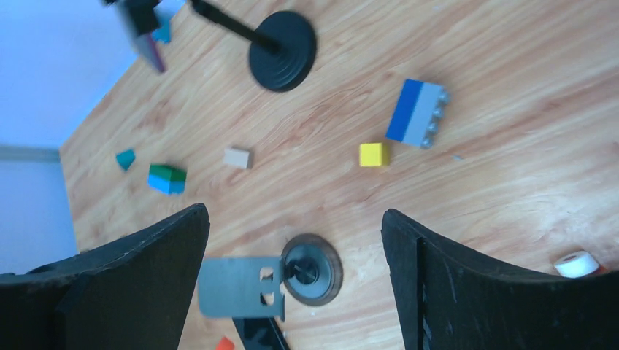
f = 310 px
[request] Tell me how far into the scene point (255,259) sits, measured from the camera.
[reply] I'd estimate 0.350 m.
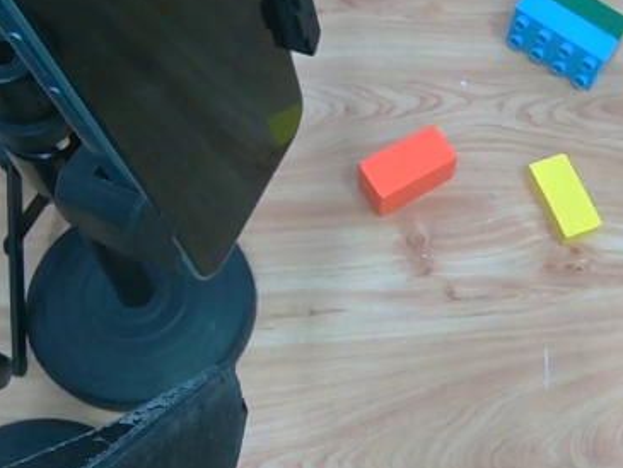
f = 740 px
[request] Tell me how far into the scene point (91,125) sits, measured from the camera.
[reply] I'd estimate 0.165 m.
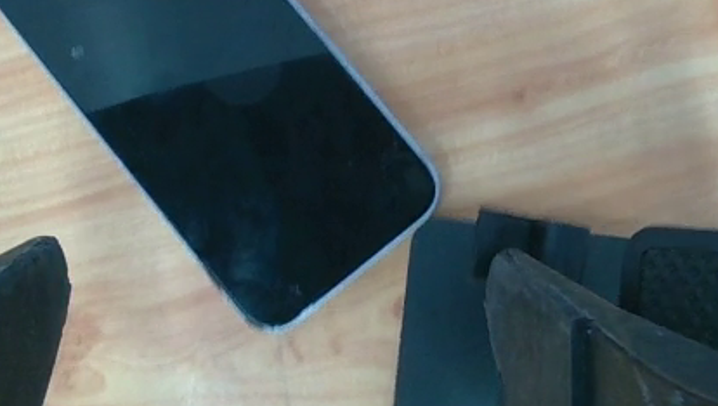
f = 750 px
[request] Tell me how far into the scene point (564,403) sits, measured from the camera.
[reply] I'd estimate 0.103 m.
